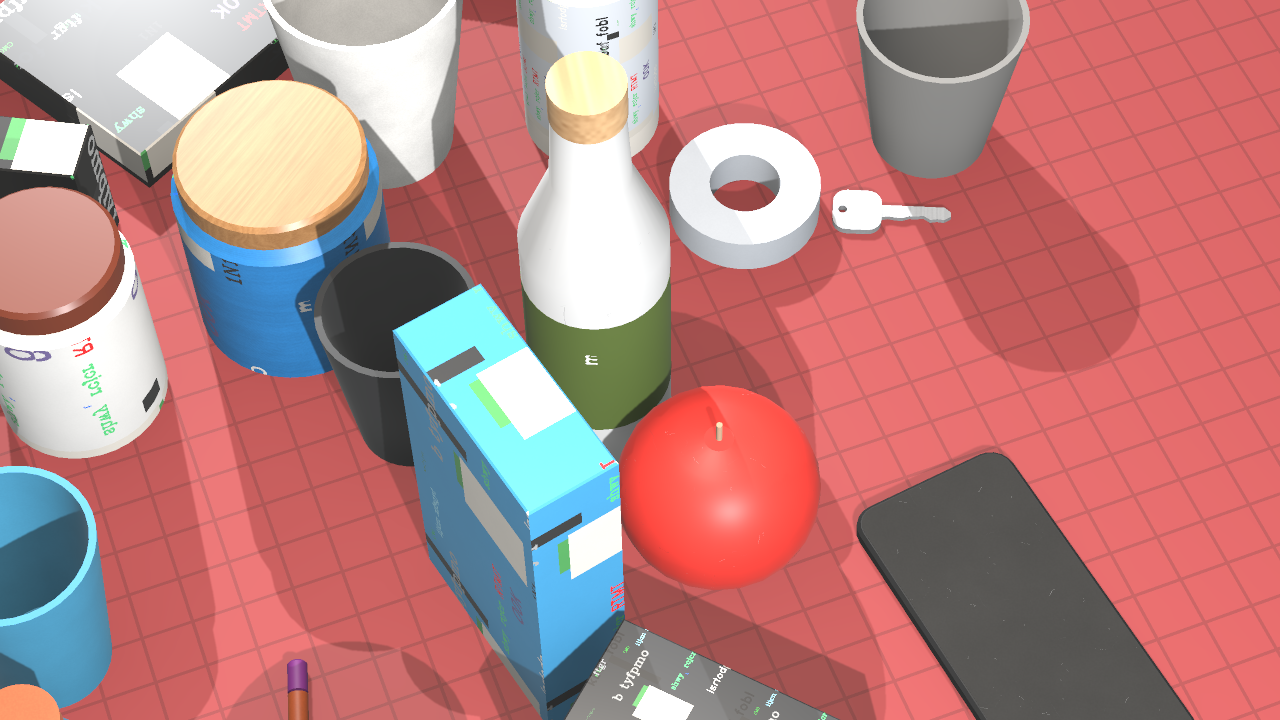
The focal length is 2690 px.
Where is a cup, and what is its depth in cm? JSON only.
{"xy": [939, 46], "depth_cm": 124.2}
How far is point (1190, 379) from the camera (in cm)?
117.6
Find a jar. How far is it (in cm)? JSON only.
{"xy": [273, 216], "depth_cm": 109.4}
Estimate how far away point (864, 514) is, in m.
1.132
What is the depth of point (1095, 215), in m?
1.225
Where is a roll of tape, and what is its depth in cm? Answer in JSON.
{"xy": [744, 229], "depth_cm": 120.0}
